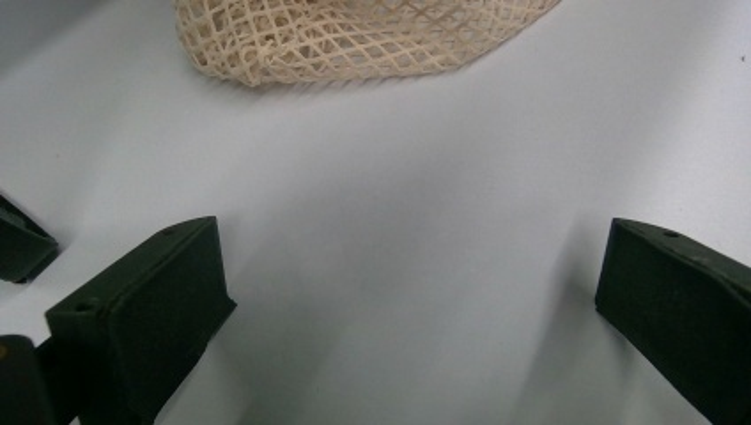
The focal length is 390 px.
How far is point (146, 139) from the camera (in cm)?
12.0
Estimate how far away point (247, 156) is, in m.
0.117
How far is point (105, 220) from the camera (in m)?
0.108
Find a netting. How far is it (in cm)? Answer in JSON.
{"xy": [257, 41], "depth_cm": 11.3}
